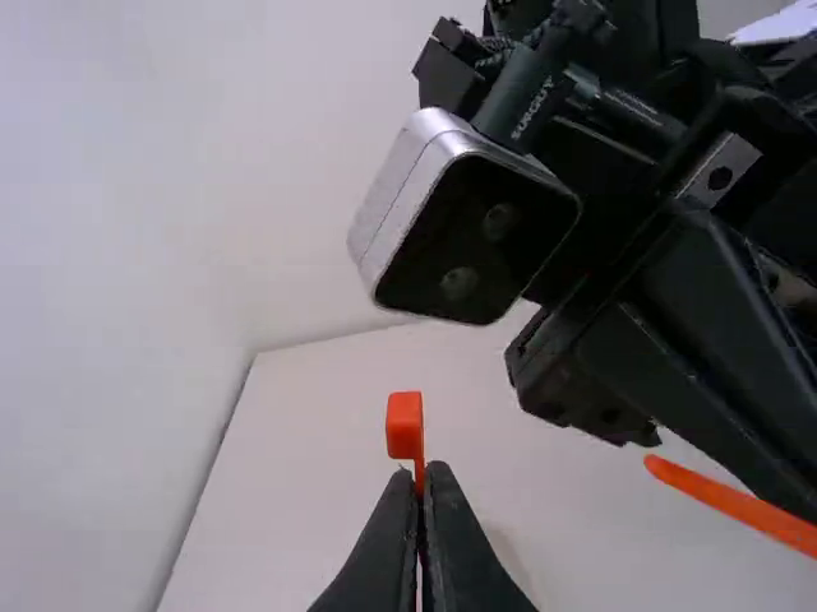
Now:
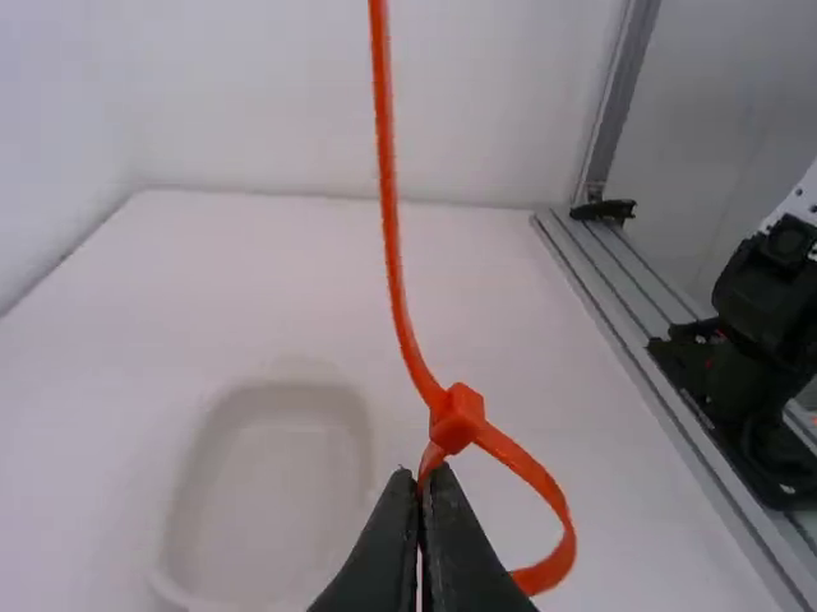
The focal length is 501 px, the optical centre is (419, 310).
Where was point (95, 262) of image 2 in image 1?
[249, 436]
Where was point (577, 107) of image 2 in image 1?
hidden
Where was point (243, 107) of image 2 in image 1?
[329, 269]
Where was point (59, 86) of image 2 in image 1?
[196, 301]
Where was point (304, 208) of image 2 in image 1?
[397, 339]
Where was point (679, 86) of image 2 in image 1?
hidden
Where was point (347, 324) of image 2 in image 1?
[468, 451]
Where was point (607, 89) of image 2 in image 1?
hidden
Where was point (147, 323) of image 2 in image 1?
[307, 487]
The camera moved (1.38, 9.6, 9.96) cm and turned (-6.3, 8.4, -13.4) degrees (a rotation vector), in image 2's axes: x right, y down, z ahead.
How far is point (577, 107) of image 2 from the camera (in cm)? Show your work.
In image 1: hidden, so can't triangulate
Estimated depth ~ 82.6 cm
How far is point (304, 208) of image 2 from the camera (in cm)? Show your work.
In image 1: (397, 339)
Lens distortion: small
Corrected for the turn = (397, 339) rotated by (6.3, -8.4, 13.4) degrees = (323, 270)
Disparity in y = 270 - 208 = 62 px
Pixels from centre = 270 - 310 = -40 px
Depth = (focal length * move down - pixels from centre * move ahead) / disparity = (501 * 9.6 - (-40) * 9.96) / 62 = (4809.6 - (-398.4)) / 62 = 5208 / 62 = 84.0 cm
